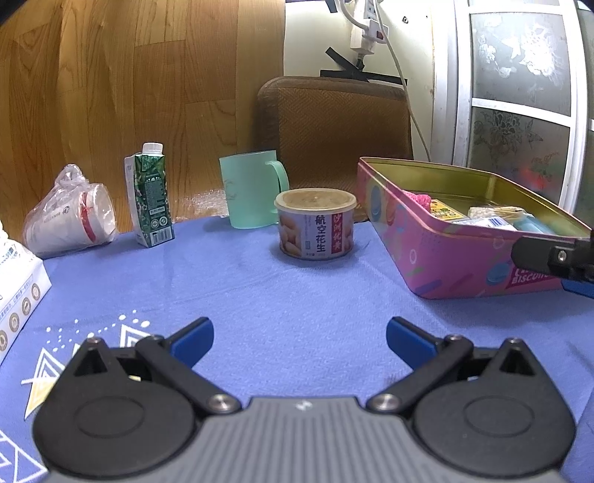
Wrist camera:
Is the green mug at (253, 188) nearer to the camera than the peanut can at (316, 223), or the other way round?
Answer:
the peanut can
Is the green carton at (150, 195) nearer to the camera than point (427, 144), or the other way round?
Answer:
the green carton at (150, 195)
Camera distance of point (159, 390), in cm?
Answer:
about 5.8 cm
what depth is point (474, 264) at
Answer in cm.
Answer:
about 19.4 cm
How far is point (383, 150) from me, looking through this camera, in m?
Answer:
about 0.536 m
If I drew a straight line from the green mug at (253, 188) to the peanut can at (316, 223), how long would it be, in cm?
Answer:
about 12.2 cm
